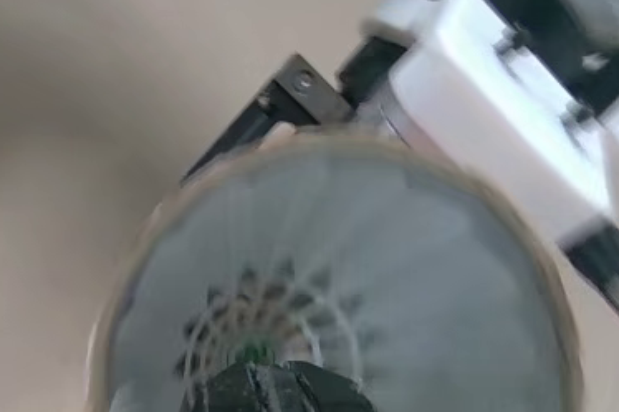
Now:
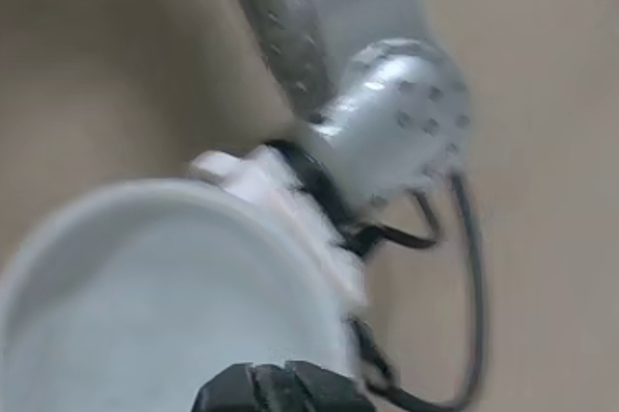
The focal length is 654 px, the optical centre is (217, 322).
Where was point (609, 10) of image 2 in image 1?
hidden
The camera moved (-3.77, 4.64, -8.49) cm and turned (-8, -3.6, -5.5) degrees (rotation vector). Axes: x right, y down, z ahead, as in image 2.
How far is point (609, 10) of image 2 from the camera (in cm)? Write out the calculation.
In image 1: hidden, so can't triangulate
Depth by eye ≈ 49.0 cm
